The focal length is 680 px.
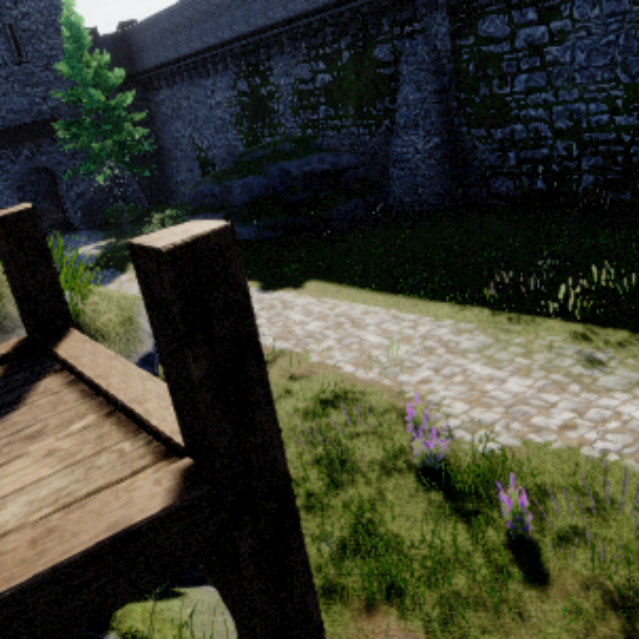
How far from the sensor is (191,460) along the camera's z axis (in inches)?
118

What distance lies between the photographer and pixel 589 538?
7.41m

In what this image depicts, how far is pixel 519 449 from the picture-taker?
993cm

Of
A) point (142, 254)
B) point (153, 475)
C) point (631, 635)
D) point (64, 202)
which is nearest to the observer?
point (142, 254)

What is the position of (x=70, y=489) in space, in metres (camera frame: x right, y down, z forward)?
(-1.20, 0.82, 3.08)

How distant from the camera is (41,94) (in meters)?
36.9

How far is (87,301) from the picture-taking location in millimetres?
7891

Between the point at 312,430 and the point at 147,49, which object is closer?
the point at 312,430

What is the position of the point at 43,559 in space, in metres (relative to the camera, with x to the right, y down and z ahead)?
(-1.08, 0.94, 2.45)

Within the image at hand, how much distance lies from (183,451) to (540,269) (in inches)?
600

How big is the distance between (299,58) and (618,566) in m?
27.0

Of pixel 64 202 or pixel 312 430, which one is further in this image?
pixel 64 202

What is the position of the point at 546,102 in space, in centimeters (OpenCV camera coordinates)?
(666, -650, 2229)

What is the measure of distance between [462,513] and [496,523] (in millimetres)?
431

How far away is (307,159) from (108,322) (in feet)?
64.5

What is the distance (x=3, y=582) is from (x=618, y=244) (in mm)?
17255

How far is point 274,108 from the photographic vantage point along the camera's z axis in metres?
33.0

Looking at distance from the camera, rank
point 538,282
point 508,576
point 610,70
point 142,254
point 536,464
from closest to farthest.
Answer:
point 142,254 → point 508,576 → point 536,464 → point 538,282 → point 610,70

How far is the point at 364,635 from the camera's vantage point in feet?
22.3

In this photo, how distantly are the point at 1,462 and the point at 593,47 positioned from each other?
2114 cm

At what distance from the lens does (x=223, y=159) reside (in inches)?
1511

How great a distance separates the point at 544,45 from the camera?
21.7 m

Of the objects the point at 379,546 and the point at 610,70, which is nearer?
the point at 379,546
